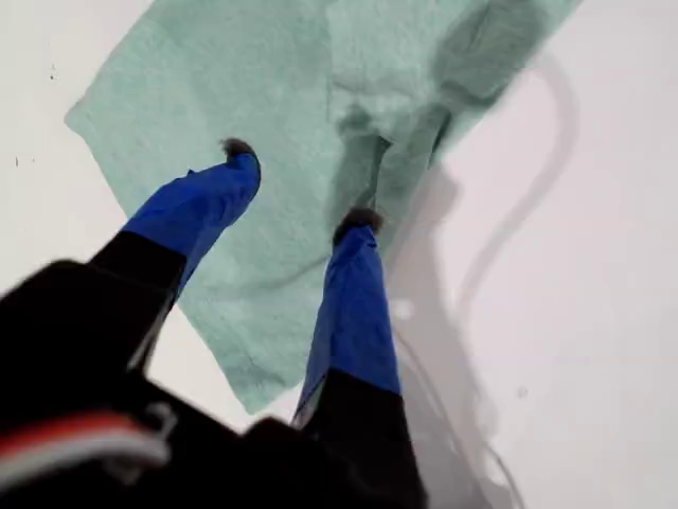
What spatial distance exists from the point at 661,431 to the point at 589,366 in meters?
0.048

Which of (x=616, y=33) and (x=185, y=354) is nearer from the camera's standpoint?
(x=616, y=33)

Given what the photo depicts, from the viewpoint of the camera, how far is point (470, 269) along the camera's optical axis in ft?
1.009

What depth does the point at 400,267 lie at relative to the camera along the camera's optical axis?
323 mm

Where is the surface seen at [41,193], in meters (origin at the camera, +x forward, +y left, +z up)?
(0.435, 0.244, 0.051)

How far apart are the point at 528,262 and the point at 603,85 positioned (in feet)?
0.320

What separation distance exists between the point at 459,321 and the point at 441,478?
10.5 cm

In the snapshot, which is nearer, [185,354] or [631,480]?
[631,480]

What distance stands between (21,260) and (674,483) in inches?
19.70

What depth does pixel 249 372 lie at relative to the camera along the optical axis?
37.6 cm

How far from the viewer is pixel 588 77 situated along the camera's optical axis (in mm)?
253

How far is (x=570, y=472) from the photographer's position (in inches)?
11.87

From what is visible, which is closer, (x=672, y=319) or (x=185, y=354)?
(x=672, y=319)

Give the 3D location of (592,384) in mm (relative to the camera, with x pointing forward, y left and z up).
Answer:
(287, -141, -71)

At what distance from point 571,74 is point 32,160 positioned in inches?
16.01

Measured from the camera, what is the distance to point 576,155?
0.265 metres

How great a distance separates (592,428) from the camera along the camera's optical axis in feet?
0.957

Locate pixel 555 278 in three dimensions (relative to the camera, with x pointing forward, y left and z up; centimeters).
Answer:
(28.9, -12.2, -1.3)

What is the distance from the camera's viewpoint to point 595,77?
0.827 feet

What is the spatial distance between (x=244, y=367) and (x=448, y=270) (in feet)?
0.542

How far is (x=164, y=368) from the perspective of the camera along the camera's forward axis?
0.409m
